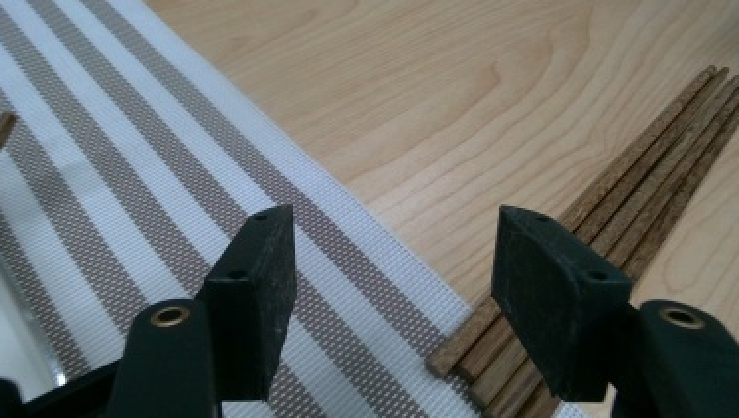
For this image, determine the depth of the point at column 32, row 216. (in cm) 15.1cm
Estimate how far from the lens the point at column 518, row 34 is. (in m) 0.259m
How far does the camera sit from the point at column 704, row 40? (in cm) 27.7cm
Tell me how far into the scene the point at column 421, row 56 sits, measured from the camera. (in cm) 23.5cm
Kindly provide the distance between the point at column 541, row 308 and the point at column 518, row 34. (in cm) 22.3cm
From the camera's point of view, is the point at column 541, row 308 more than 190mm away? no
